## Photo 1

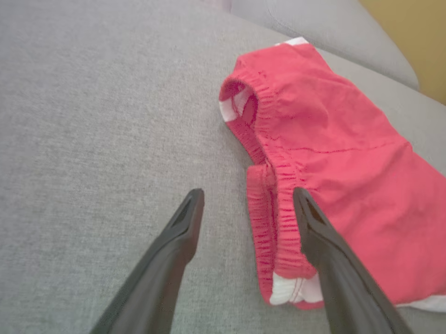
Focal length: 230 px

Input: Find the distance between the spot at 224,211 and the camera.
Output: From the lens, the spot at 224,211 is about 0.165 meters away.
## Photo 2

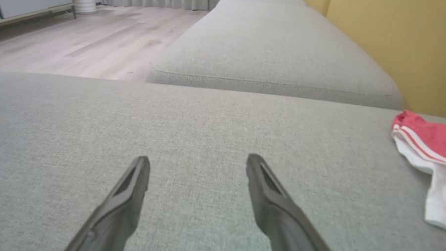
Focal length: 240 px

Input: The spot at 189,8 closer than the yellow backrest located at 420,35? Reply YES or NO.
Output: NO
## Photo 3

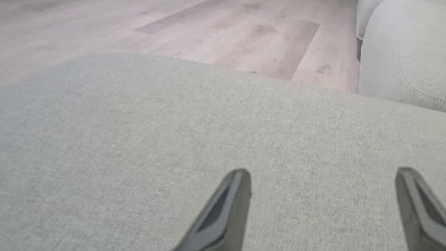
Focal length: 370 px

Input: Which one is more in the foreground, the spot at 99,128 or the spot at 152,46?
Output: Of the spot at 99,128 and the spot at 152,46, the camera is closer to the spot at 99,128.
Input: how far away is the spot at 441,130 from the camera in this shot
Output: From where the picture was taken, the spot at 441,130 is about 0.349 meters away.
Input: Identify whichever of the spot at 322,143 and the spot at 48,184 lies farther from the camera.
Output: Of the spot at 322,143 and the spot at 48,184, the one with the larger depth is the spot at 322,143.
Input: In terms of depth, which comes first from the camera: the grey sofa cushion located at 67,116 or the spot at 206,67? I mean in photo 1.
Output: Of the spot at 206,67 and the grey sofa cushion located at 67,116, the one nearer the lens is the grey sofa cushion located at 67,116.
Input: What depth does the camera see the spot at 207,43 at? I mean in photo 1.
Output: From where the picture was taken, the spot at 207,43 is about 0.275 meters away.
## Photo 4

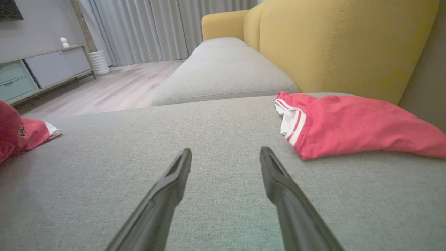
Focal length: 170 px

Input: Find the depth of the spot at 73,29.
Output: In this image, the depth of the spot at 73,29 is roughly 2.549 meters.
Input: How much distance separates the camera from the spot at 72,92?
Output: The distance from the camera to the spot at 72,92 is 2.128 meters.
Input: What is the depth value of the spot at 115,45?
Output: Measured from the camera, the spot at 115,45 is 3.322 meters away.
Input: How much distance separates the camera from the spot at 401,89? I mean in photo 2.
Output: The camera is separated from the spot at 401,89 by 0.578 meters.
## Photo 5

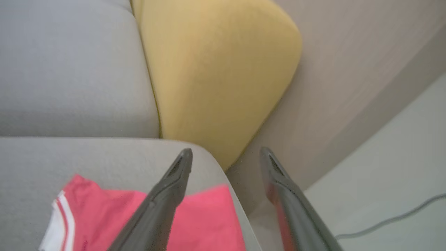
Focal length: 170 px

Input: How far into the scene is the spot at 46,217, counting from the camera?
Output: Relative to the camera, the spot at 46,217 sits at a depth of 0.187 meters.
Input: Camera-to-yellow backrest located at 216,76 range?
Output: Seen from the camera, the yellow backrest located at 216,76 lies at a depth of 0.389 meters.
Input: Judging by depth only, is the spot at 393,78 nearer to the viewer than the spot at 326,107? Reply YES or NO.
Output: YES
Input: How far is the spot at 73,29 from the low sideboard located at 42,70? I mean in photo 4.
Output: As the crow flies, the spot at 73,29 to the low sideboard located at 42,70 is 1.235 meters.
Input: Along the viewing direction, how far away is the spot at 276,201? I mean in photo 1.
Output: As far as I can tell, the spot at 276,201 is 0.141 meters from the camera.
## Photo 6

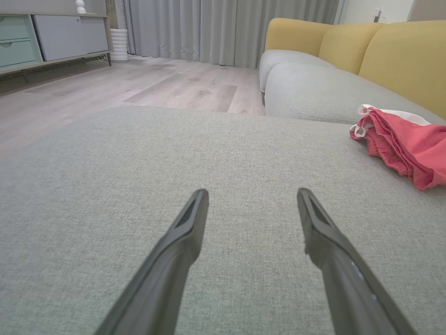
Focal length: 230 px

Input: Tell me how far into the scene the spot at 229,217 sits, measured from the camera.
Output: In this image, the depth of the spot at 229,217 is roughly 0.203 meters.
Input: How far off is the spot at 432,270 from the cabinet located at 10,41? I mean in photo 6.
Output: The segment joining the cabinet located at 10,41 and the spot at 432,270 has a length of 2.344 meters.
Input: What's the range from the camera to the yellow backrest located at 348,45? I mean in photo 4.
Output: The yellow backrest located at 348,45 sits 0.469 meters from the camera.
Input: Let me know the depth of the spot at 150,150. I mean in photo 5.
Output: The camera is separated from the spot at 150,150 by 0.344 meters.
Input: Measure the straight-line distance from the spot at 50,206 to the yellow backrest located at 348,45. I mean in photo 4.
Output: The yellow backrest located at 348,45 lies at a distance from the spot at 50,206 of about 0.711 meters.
